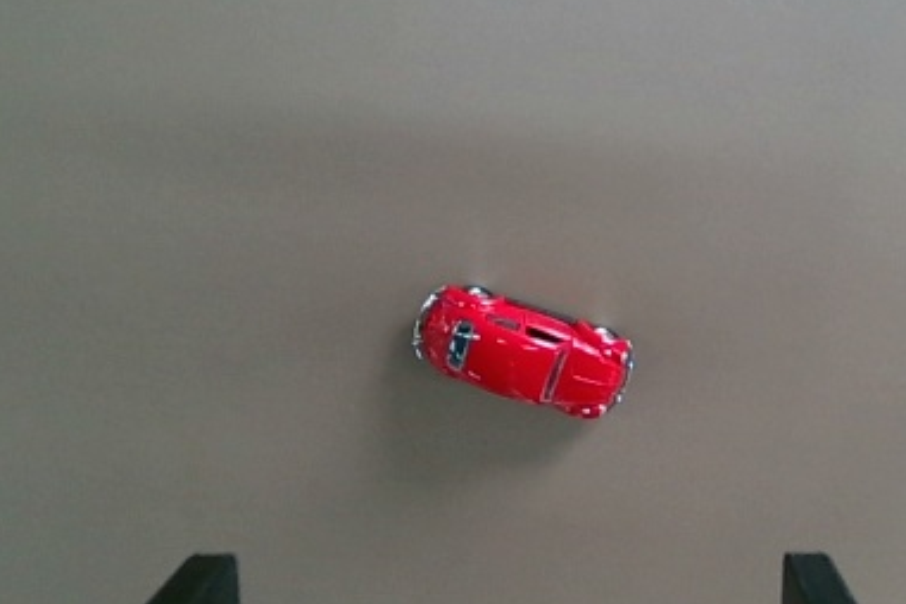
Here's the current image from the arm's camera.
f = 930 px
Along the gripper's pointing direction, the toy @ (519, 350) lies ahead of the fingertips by 28.8 cm.
